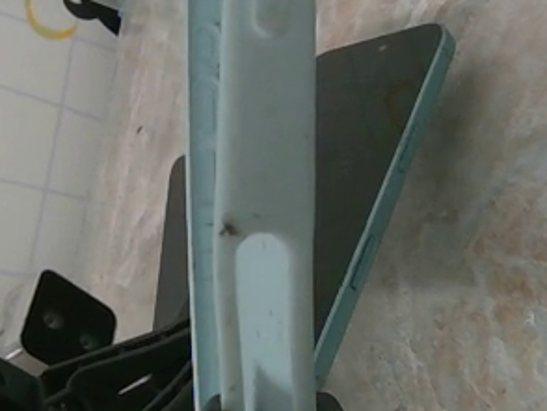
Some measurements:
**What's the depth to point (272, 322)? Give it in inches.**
2.9in.

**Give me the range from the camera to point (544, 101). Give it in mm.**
227mm, roughly.

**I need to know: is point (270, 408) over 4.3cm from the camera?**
yes

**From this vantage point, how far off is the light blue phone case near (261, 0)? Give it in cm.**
I'd estimate 7.8cm.

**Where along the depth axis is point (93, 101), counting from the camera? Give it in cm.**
That's 74.4cm.

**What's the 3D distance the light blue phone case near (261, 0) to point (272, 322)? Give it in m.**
About 0.034m, straight-line.

